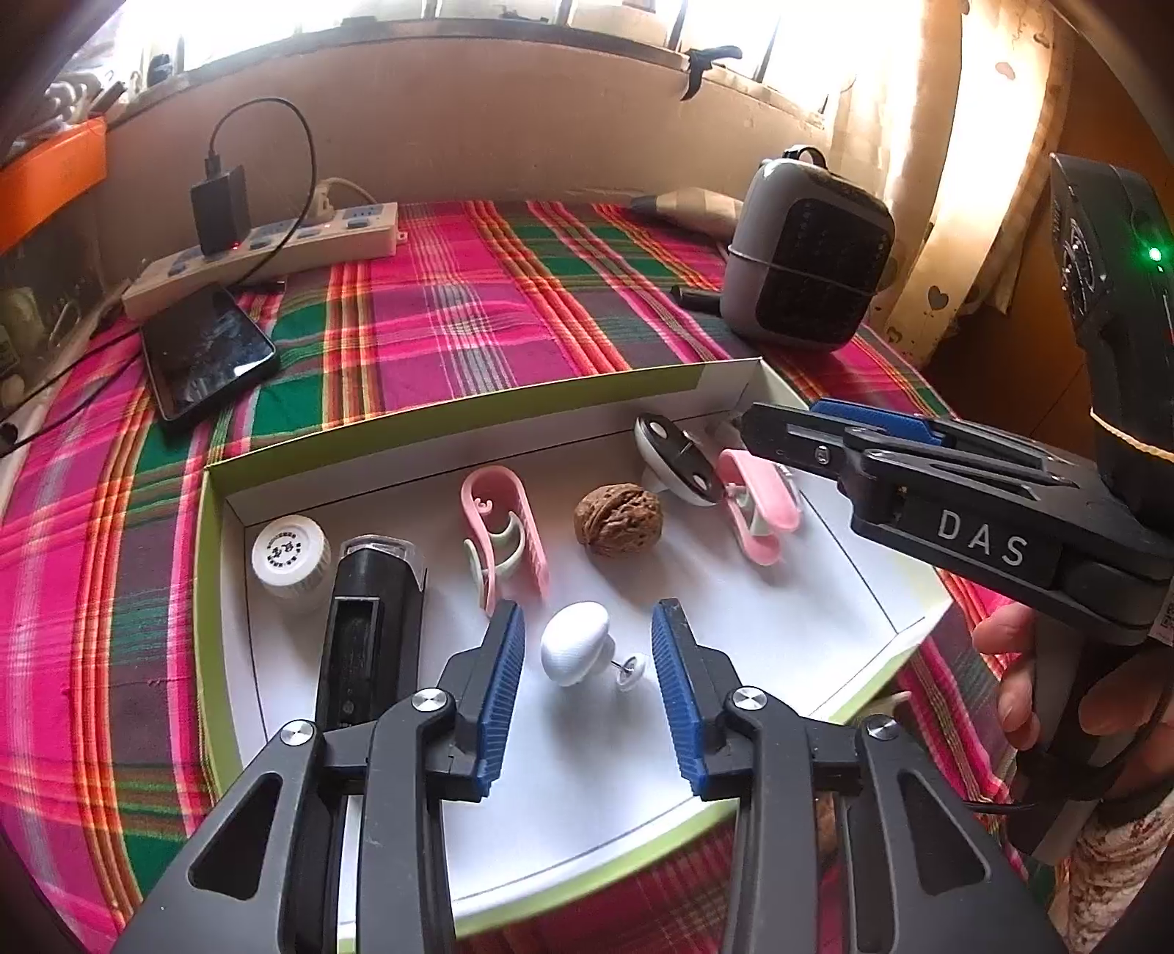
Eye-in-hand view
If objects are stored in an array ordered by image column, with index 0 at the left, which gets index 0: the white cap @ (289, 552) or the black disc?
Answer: the white cap
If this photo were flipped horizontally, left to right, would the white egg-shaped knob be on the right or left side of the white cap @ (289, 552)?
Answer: left
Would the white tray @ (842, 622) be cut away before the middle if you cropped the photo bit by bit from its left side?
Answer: no
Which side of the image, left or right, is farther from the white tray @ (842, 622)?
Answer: left
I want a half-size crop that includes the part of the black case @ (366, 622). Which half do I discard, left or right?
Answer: right
